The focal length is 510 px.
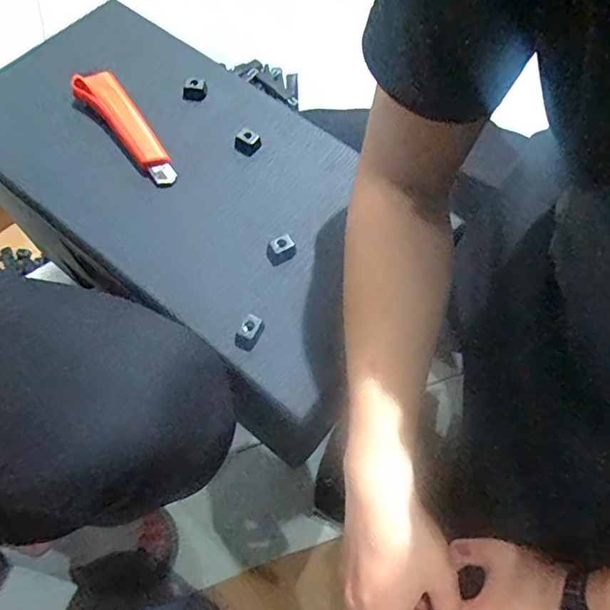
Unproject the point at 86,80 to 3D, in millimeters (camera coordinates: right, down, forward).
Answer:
(-209, -215, 485)

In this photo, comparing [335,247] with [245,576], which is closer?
[335,247]

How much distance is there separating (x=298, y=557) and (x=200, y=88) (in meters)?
0.59

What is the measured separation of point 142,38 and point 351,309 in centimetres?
35.9

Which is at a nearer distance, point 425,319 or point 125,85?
point 425,319

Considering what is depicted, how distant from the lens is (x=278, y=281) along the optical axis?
0.43 m

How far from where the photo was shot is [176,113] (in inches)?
19.72

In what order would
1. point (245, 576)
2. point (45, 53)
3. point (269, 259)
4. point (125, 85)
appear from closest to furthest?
point (269, 259)
point (125, 85)
point (45, 53)
point (245, 576)

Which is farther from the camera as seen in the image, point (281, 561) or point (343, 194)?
point (281, 561)

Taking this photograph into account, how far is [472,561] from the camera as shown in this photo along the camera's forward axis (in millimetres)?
463

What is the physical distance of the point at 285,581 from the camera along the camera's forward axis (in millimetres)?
659

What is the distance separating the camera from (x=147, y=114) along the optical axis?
49.2 centimetres

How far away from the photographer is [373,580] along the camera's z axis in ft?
1.11

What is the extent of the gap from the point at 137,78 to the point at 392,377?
38.8cm

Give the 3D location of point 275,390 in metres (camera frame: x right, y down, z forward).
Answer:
(-0.023, 0.066, 0.394)

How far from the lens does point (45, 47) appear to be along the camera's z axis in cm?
53.7

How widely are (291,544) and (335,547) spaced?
2.41 inches

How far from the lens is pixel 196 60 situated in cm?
51.5

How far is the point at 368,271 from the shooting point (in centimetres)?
38.4

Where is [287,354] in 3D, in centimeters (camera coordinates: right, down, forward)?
(-1.4, 4.0, 40.7)

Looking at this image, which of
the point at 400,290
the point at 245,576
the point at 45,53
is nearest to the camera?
the point at 400,290

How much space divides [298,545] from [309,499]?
0.202 feet

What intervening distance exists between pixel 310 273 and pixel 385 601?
25.2cm
